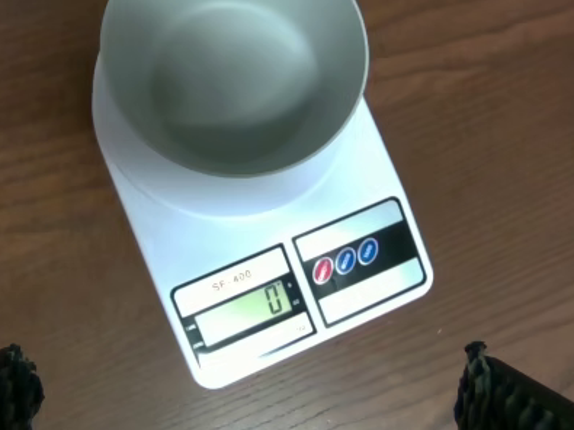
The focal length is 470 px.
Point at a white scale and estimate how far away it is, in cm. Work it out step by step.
Pixel: (285, 250)
Opposite edges: (136, 235), (380, 137)
Size in the image = √((380 - 136)² + (235 - 137)²) = 263 px
True size ≈ 15.0 cm
Depth = focal length · true size / size in the image = 470 · 15.0 / 263 = 26.8 cm
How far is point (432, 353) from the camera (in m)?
0.290
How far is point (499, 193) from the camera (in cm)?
30.6
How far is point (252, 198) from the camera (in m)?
0.249
